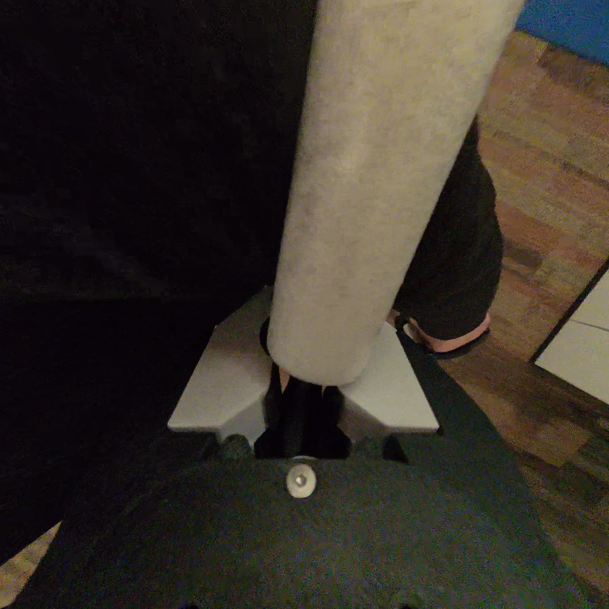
Figure out whether point (273,364) or point (607,507) is nearer the camera. Answer: point (273,364)
Figure out whether point (340,67) or point (46,349) is nearer the camera. Answer: point (340,67)
Figure out whether point (284,269) or point (254,326) is nearer the camera. Answer: point (284,269)
distance camera point (567,23)
Round it. Say it as you would aloud. Answer: one hundred two centimetres
I need the actual distance from point (273,364) to point (340,67), not the on-screen one. Round it. Say it as you would aloud. Answer: seven centimetres
